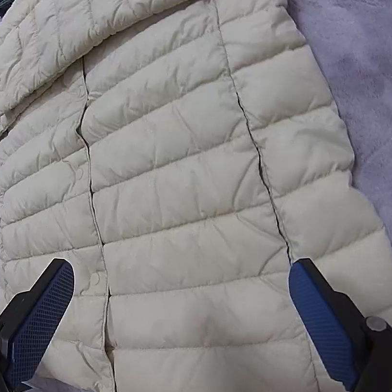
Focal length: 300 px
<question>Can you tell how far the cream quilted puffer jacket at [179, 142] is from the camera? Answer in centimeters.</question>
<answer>~19.4 centimeters.</answer>
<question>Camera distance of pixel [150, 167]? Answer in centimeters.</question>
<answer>~20.6 centimeters.</answer>
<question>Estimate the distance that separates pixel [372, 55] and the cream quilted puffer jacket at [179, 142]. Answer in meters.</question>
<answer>~0.150 meters.</answer>
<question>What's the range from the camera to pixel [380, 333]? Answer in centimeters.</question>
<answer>~6.8 centimeters.</answer>
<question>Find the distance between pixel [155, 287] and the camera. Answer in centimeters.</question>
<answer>~19.9 centimeters.</answer>
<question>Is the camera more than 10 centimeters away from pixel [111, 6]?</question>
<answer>Yes.</answer>
